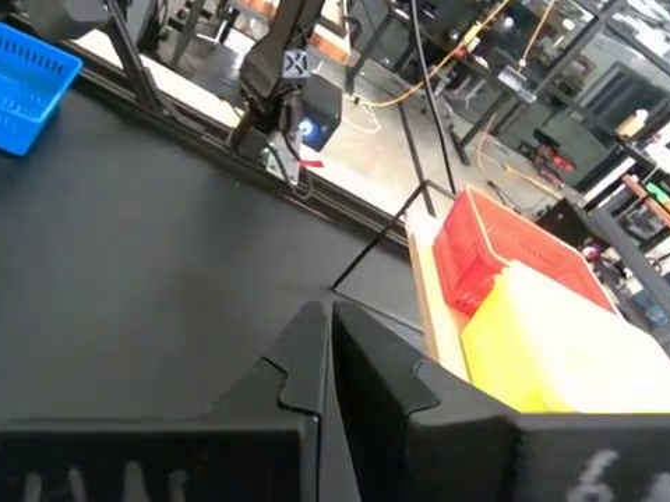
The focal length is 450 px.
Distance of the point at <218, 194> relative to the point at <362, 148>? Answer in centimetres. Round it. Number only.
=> 273
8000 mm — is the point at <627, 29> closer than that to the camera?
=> yes
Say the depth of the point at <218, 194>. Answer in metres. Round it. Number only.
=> 0.57
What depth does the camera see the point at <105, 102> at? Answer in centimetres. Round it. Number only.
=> 57
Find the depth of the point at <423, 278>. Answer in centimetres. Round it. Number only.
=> 41
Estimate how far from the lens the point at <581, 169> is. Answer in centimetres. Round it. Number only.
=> 434
